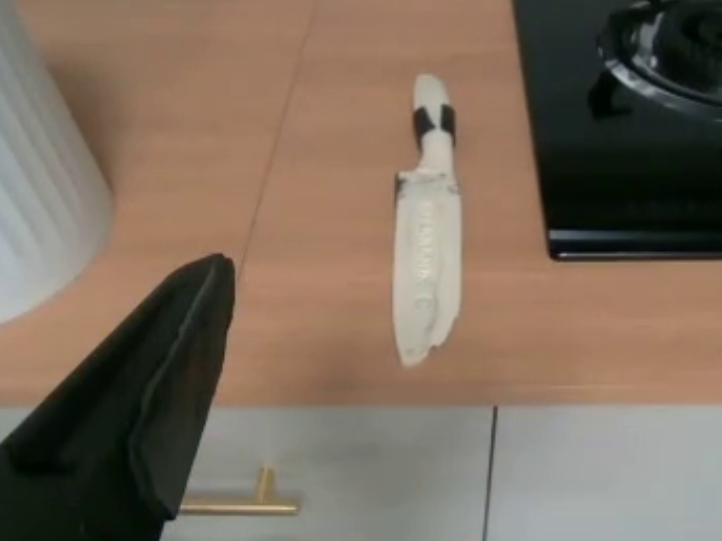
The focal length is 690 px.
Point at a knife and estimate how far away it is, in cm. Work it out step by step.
Position in the image: (429, 235)
Edge pixels: (397, 221), (460, 221)
Span in pixels = 460 - 397 = 63 px
Physical span ~ 3.7 cm
Distance = focal length * physical span / span in pixels = 690 * 3.7 / 63 = 40.5 cm
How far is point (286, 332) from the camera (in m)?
0.377
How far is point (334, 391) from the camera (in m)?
0.357
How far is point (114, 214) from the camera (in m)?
0.432
